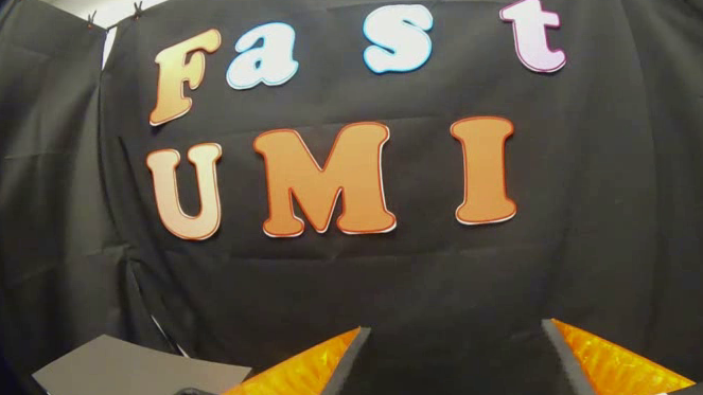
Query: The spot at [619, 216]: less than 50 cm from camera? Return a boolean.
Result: false
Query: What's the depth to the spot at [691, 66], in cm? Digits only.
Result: 55.5
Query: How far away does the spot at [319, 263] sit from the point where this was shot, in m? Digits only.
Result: 0.957
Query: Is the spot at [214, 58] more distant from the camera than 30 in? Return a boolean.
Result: true
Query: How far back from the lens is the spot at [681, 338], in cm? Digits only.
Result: 60.6
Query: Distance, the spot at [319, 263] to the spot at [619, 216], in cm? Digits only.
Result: 87.3
